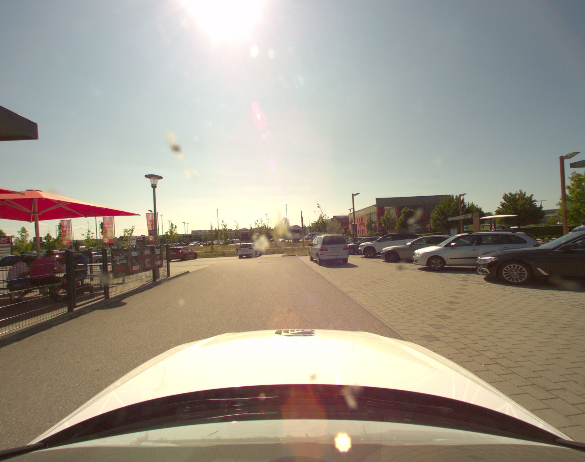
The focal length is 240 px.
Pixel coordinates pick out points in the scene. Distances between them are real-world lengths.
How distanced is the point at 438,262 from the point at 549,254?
141 inches

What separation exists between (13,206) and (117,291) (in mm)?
3835

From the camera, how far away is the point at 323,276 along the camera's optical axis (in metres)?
9.67

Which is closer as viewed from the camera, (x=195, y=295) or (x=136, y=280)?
(x=195, y=295)

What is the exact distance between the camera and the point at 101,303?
18.8ft

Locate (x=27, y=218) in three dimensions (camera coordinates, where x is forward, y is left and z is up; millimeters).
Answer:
(8742, 9595, 458)

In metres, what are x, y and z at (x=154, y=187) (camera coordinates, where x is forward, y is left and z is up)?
(9.62, 5.48, 1.70)

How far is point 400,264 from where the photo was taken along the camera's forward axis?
482 inches

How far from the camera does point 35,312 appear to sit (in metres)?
5.10

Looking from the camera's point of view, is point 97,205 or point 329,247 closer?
point 97,205

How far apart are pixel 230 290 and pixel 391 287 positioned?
4.81m

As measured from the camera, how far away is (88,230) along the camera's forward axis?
35917mm

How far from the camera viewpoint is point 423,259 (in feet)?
33.0

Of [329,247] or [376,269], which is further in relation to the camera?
[329,247]

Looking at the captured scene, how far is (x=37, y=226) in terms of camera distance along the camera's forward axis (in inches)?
289

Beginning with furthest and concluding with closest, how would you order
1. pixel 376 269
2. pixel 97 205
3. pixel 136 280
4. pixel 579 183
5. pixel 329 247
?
pixel 579 183 → pixel 329 247 → pixel 376 269 → pixel 136 280 → pixel 97 205

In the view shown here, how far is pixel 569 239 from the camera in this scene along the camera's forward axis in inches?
245

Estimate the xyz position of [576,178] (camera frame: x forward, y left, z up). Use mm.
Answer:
(15288, -17746, 3252)

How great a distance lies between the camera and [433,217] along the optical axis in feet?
115

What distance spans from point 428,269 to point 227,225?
27.4 m

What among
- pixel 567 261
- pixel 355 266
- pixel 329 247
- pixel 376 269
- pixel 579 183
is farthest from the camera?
pixel 579 183

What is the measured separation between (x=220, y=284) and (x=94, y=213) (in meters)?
5.54

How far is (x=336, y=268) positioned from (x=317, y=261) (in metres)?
2.10
